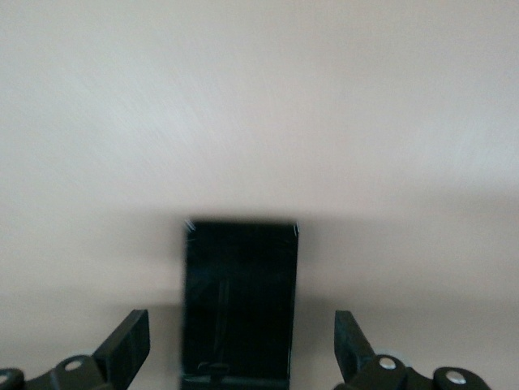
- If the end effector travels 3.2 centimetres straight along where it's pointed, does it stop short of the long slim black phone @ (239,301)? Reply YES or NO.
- NO
